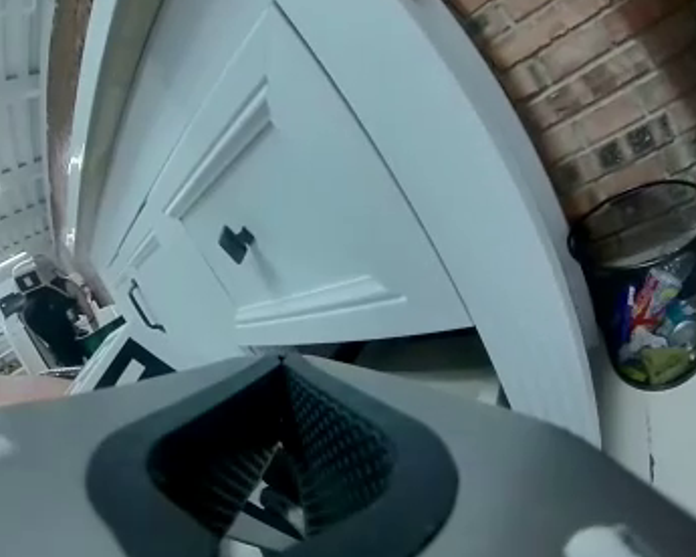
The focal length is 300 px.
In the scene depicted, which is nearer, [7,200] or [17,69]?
[17,69]

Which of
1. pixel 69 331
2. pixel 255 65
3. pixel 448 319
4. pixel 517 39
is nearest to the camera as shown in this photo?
pixel 255 65

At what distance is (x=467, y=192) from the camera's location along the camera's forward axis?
14.1 centimetres

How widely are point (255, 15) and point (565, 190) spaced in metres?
0.60

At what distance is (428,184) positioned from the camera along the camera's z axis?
0.15 meters

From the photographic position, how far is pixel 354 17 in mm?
111

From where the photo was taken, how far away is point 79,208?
1.324ft

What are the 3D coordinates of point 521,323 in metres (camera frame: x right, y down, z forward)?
(0.094, 0.027, 0.165)

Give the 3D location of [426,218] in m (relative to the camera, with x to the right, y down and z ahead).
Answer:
(0.041, -0.030, 0.158)

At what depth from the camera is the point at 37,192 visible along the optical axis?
2.73 meters

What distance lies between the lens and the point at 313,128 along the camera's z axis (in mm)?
159

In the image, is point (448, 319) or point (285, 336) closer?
point (448, 319)

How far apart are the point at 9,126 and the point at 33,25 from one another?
1.30 metres

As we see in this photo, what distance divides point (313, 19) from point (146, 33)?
17.6 centimetres

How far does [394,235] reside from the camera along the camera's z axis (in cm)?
17.6

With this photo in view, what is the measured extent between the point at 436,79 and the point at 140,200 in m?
0.37

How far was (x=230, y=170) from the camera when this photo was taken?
0.21 meters

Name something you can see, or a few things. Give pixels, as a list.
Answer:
- black mesh waste bin [648,283]
